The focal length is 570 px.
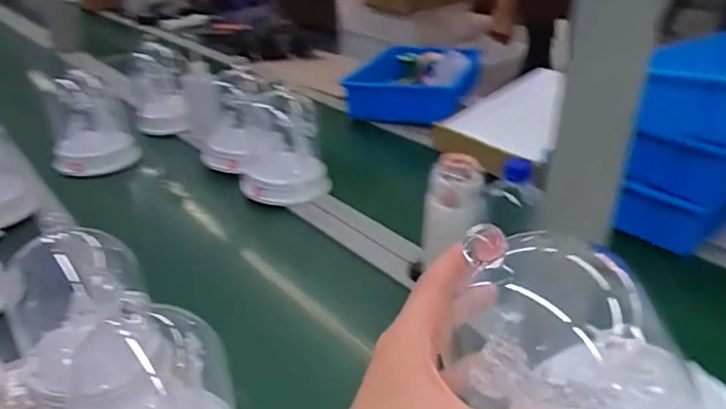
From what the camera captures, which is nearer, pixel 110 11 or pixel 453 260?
pixel 453 260

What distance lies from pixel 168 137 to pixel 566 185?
98.2 centimetres

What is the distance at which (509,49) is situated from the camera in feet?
7.99

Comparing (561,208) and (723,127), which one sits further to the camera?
(723,127)

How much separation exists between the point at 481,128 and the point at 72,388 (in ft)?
3.33

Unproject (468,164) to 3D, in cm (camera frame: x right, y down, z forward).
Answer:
(12.8, -4.8, 68.3)

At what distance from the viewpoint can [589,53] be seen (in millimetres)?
457

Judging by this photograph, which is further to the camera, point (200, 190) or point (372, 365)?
point (200, 190)

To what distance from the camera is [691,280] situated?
72.3cm

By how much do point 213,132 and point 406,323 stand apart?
3.254ft

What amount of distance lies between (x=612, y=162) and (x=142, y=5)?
2.56 m

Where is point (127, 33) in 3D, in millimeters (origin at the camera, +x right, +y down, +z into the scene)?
(-996, -725, 2392)

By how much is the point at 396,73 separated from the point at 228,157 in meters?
0.66

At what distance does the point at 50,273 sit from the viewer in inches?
22.01

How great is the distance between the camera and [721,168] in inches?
29.84

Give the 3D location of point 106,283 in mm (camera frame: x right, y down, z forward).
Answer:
(-261, 80, 576)

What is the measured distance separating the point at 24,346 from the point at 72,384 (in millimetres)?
66

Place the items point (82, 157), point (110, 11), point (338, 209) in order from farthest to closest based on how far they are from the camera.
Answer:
point (110, 11)
point (82, 157)
point (338, 209)

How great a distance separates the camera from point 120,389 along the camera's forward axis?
56.6 centimetres

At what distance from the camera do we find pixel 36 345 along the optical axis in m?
0.59

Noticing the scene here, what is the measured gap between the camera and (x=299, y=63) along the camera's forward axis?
5.920 ft

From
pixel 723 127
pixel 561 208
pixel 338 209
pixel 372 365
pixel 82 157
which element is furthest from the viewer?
pixel 82 157

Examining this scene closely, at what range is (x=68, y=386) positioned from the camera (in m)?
0.59
